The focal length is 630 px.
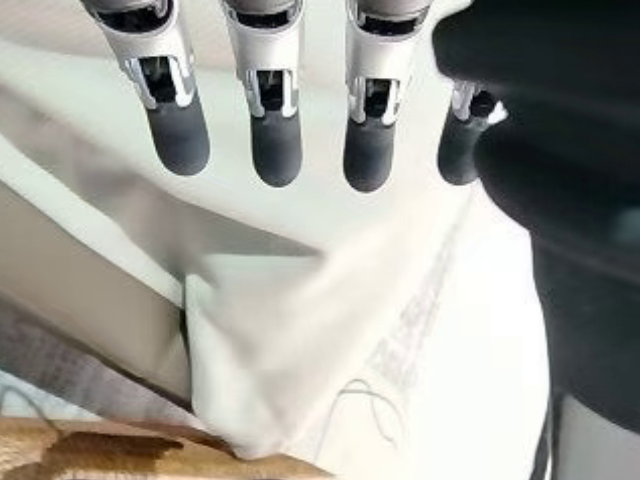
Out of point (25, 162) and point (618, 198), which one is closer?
point (618, 198)

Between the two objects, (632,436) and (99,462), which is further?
(99,462)

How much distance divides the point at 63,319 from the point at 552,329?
378 millimetres

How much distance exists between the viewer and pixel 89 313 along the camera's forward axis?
16.18 inches

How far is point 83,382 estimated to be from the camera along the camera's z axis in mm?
637

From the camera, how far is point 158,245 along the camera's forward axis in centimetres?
40.6

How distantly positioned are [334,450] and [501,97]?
40.40 inches

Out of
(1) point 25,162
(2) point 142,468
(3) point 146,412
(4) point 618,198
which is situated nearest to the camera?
(4) point 618,198

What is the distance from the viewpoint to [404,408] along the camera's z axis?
1.222 metres

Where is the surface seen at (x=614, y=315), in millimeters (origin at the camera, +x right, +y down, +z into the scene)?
(33, 9, 70)

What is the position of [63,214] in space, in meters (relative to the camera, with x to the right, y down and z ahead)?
(-0.150, -0.014, 0.369)

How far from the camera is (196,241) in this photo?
15.50 inches

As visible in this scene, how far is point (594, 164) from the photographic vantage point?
0.064m

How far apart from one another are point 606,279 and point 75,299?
0.384 metres

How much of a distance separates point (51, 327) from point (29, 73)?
0.603ft

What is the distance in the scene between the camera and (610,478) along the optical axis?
0.086 meters

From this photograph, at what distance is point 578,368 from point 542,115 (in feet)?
0.111

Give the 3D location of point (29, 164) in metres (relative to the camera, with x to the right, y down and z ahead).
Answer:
(-0.157, -0.040, 0.346)

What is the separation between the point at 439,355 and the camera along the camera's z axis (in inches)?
52.51

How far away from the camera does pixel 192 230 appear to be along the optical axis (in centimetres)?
38.8

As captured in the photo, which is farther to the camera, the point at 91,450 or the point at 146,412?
the point at 146,412

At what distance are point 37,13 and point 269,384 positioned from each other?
0.312m

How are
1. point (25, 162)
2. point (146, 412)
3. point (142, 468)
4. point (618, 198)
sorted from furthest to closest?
point (146, 412), point (142, 468), point (25, 162), point (618, 198)
